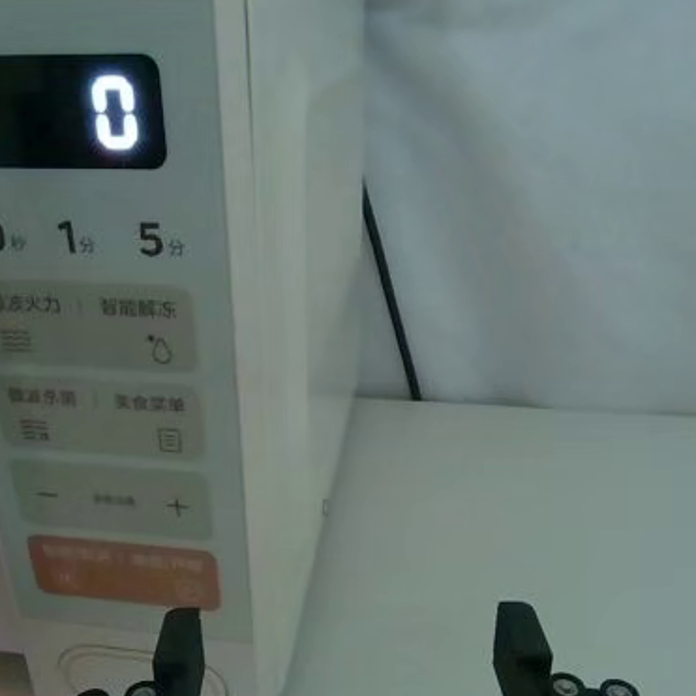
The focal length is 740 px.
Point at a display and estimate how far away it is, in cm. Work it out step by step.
Pixel: (53, 111)
Endpoints: (49, 55), (49, 167)
Span in the image = 167 - 55 = 112 px
Real span ≈ 2.3 cm
Distance from the camera = focal length × real span / span in the image = 740 × 2.3 / 112 = 15.2 cm
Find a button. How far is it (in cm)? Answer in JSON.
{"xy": [111, 670], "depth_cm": 23.4}
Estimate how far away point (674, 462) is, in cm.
42.1
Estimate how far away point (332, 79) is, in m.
0.287
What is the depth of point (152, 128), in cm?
15.7
